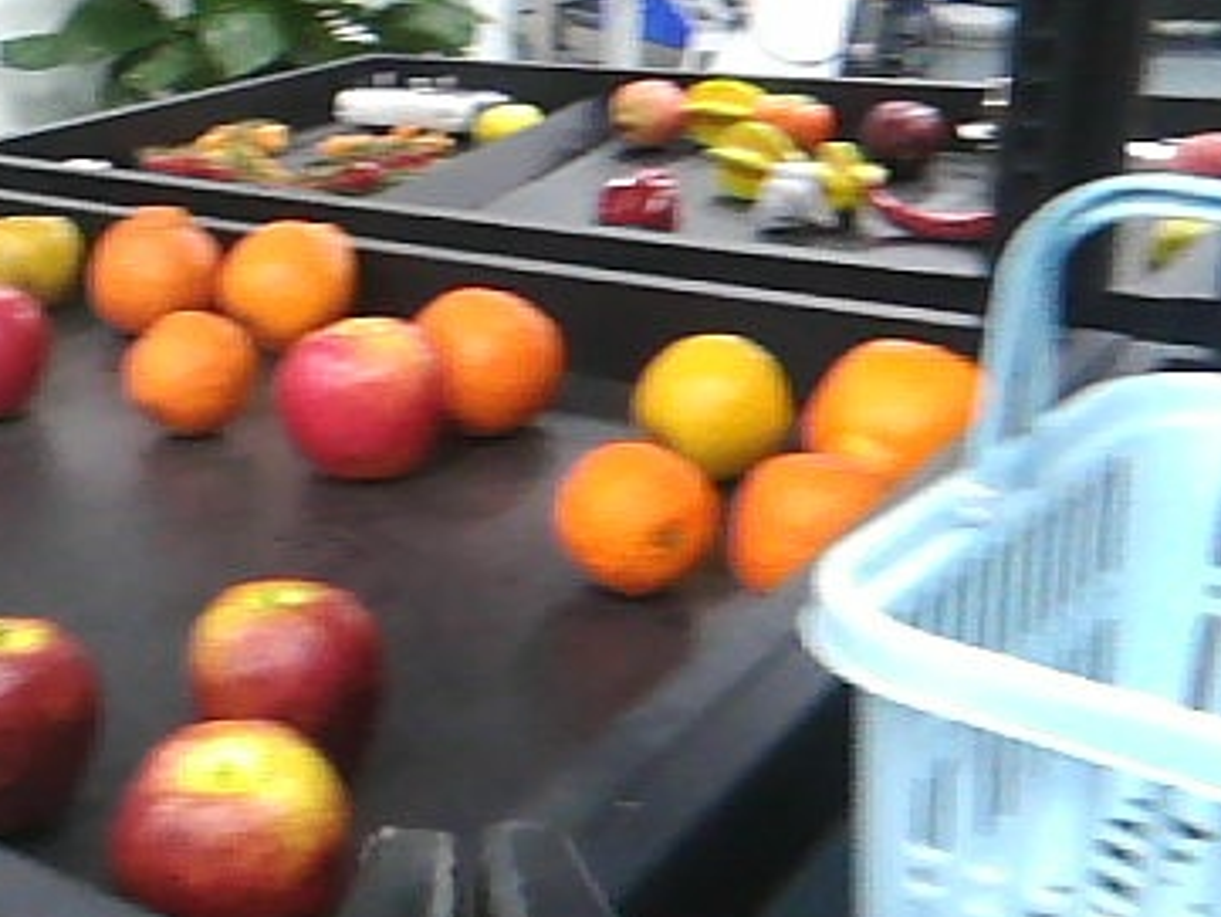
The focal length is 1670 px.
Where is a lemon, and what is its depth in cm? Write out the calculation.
Location: (715, 394)
Edges: (653, 355), (782, 441)
Apparent size = sqrt((782 - 653)**2 + (441 - 355)**2) = 155 px
True size ~ 8.8 cm
Depth = focal length * true size / apparent size = 1670 * 8.8 / 155 = 94.8 cm
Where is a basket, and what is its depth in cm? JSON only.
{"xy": [1195, 658], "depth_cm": 64.7}
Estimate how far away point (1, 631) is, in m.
0.63
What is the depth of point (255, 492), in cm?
96.9
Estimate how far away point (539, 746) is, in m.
0.69
